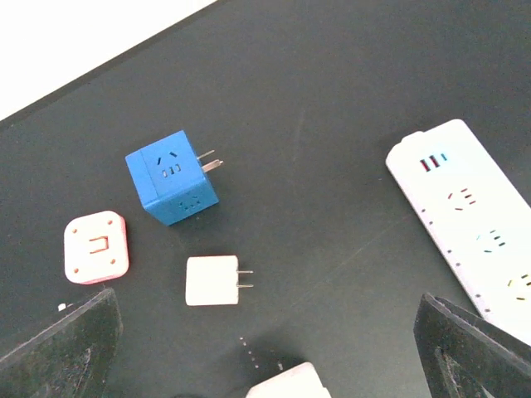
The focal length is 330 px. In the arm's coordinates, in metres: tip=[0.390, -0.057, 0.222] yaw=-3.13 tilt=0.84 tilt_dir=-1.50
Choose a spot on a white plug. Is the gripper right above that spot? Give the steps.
White plug: at (212, 275)
Where the gripper would land: (284, 328)
Gap right in the image ≈ -0.062 m
Gap up in the image ≈ 0.041 m
Image right, in the arm's axes = (cos(yaw), sin(yaw)) = (cos(-3.13), sin(-3.13)) = (-1.000, -0.012)
Image up, in the arm's axes = (-sin(yaw), cos(yaw)) = (0.012, -1.000)
Move = gap right * image right + gap up * image up = -0.062 * (-1.000, -0.012) + 0.041 * (0.012, -1.000) = (0.062, -0.040) m
Goal = tip + move = (0.390, -0.057) + (0.062, -0.040) = (0.452, -0.097) m
Distance to move = sqrt(0.062^2 + (-0.040)^2) = 0.074 m
Lined up (within 0.02 m)? 0.074 >= 0.02, so no
